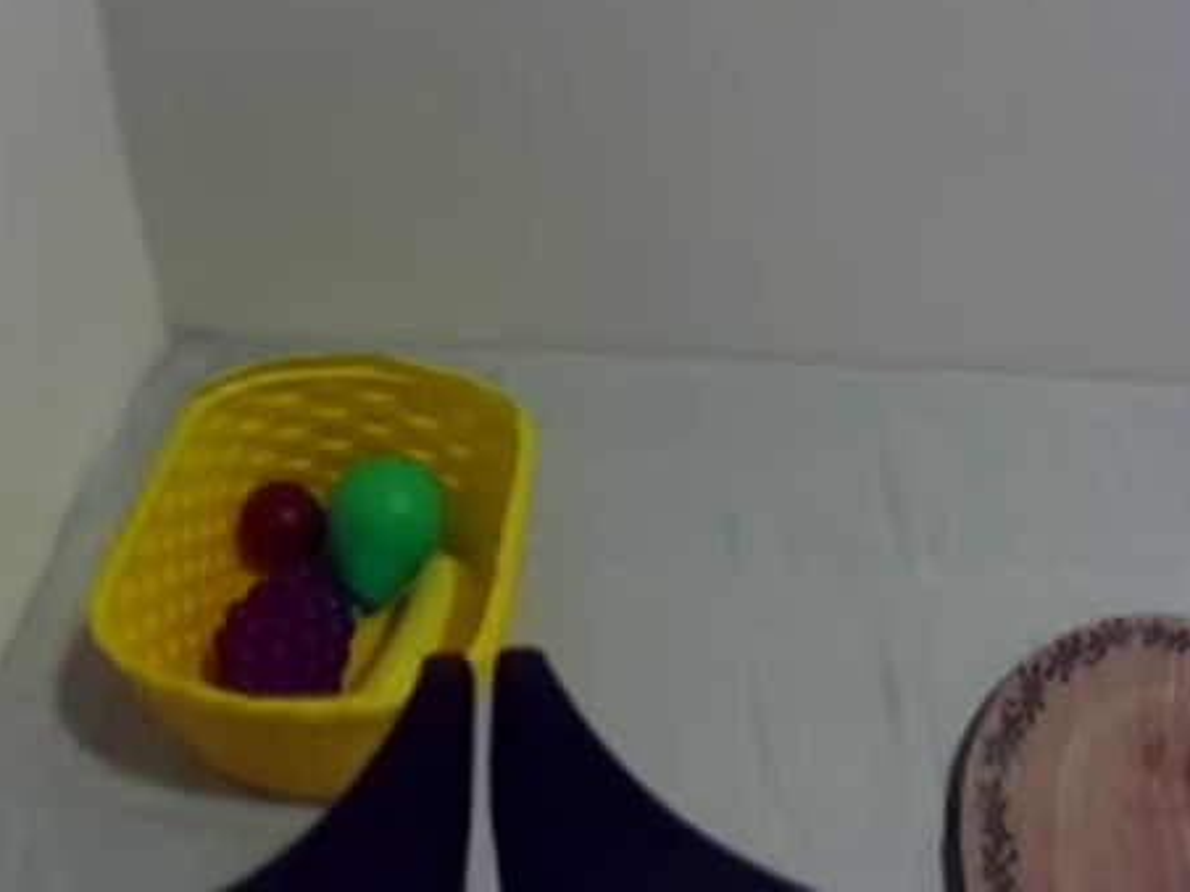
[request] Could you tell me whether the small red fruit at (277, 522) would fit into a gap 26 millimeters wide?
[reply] No
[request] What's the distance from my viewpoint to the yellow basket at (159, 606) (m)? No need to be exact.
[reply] Approximately 0.48 meters.
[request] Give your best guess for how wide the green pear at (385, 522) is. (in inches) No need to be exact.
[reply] Around 3 inches, I'd say.
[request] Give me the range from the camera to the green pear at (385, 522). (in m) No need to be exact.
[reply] Estimated at 0.52 meters.
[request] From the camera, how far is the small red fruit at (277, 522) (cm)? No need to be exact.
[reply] I'd estimate 55 centimeters.
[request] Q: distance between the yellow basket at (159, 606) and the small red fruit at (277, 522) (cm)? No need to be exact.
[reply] Straight line: 9 centimeters.
